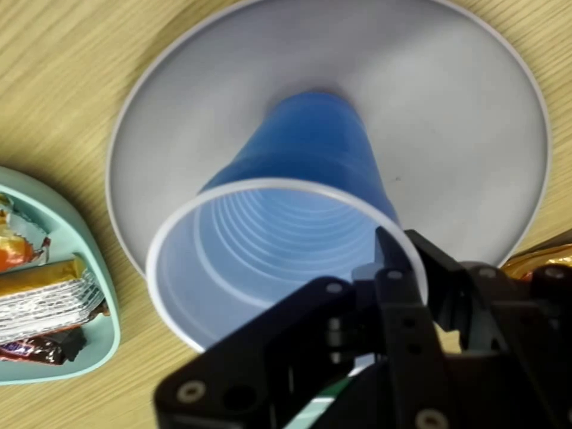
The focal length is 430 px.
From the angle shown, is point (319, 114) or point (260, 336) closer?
point (260, 336)

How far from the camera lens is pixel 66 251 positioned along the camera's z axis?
0.971ft

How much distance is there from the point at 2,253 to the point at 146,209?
0.260 ft

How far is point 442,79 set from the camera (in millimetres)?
228

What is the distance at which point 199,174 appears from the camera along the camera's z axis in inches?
10.34

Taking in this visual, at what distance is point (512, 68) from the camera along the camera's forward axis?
0.722ft

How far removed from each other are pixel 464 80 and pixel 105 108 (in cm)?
19.3

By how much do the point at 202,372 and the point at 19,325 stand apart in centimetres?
24.9

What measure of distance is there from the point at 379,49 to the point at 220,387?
0.610 ft

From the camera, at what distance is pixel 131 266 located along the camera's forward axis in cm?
31.2

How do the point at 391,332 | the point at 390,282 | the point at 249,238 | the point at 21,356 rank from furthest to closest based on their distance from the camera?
the point at 21,356
the point at 249,238
the point at 390,282
the point at 391,332

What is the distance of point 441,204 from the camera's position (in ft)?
0.92

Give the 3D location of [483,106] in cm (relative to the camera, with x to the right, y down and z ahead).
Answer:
(11.2, -6.1, 23.7)

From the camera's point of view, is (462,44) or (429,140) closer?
(462,44)

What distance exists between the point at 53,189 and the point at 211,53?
13.0cm

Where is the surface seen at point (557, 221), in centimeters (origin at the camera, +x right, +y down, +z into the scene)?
(19.7, 0.5, 29.9)

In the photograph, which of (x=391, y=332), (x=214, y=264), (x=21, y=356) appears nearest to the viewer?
(x=391, y=332)

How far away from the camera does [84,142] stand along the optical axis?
0.25m

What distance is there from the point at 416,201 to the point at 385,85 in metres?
0.08

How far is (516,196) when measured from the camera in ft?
0.90

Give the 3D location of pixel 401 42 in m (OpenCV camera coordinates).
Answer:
(0.058, -0.087, 0.214)

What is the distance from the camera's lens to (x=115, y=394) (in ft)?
1.35
